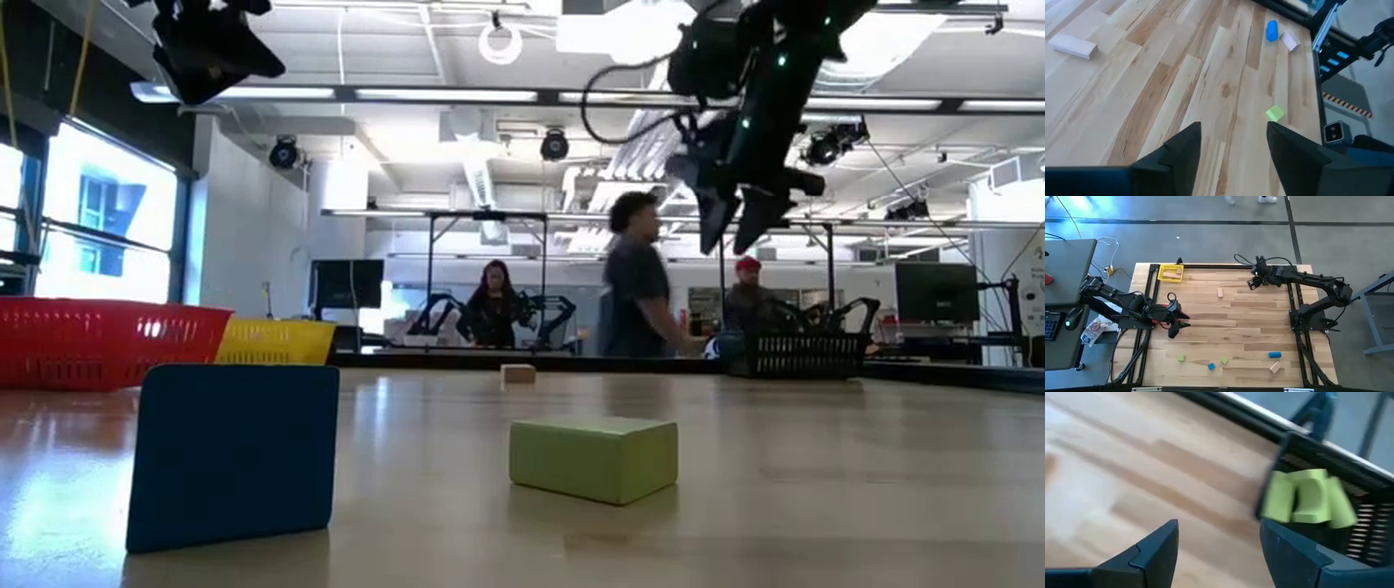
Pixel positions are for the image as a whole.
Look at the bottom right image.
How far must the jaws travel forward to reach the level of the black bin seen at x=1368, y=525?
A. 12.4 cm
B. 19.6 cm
A
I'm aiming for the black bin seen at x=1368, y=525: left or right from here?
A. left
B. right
B
